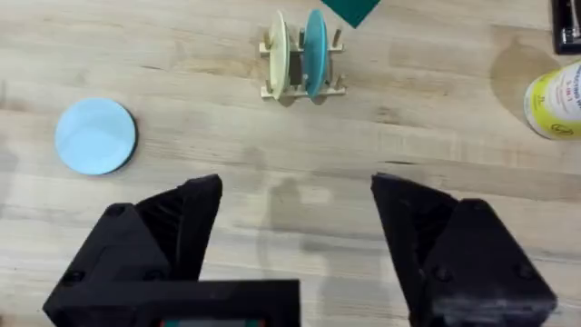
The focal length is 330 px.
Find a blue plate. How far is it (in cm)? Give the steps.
Position in the image: (95, 134)
Edge pixels: (54, 136), (135, 136)
Span in the image = 135 - 54 = 81 px
Real span ~ 11.9 cm
Distance = focal length * real span / span in the image = 330 * 11.9 / 81 = 48.5 cm
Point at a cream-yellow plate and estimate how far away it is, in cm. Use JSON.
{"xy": [279, 33], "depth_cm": 42.2}
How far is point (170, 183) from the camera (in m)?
0.495
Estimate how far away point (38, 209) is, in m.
0.485
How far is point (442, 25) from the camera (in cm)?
52.9
